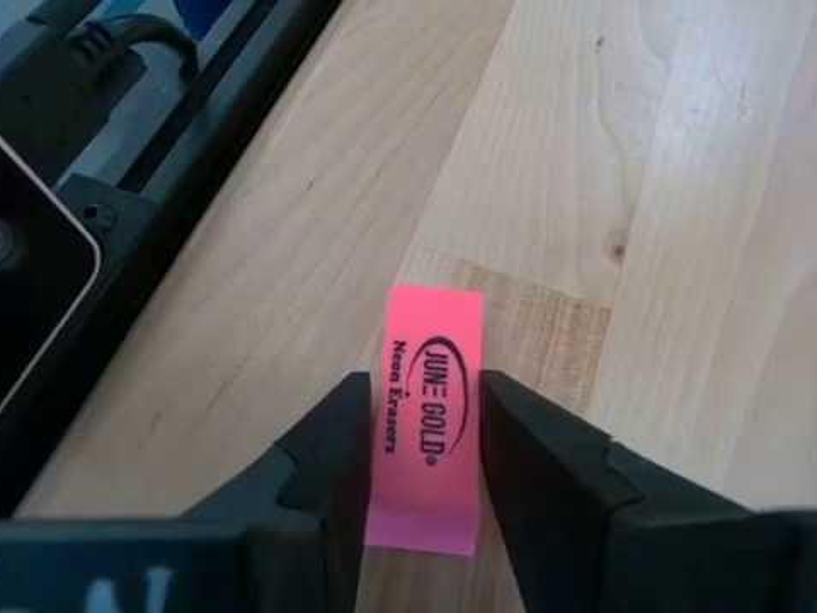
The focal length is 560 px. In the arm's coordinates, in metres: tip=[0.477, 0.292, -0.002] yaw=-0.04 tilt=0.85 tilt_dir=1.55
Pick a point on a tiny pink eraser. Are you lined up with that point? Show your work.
Tiny pink eraser: pixel (431, 419)
Where the gripper would land if it went straight down: (433, 400)
Error right in the picture ≈ -0.001 m
Error up in the picture ≈ -0.006 m
Picture right, in the arm's axes = (cos(yaw), sin(yaw)) = (cos(-0.04), sin(-0.04)) = (0.999, -0.040)
Picture up, in the arm's axes = (-sin(yaw), cos(yaw)) = (0.040, 0.999)
Move = error right × picture right + error up × picture up = -0.001 × (0.999, -0.040) + (-0.006) × (0.040, 0.999) = (-0.001, -0.006) m
Goal = tip + move = (0.477, 0.292) + (-0.001, -0.006) = (0.476, 0.286) m
Length of the move = √((-0.001)² + (-0.006)²) = 0.006 m
Lined up (within 0.02 m)? 0.006 < 0.02, so yes
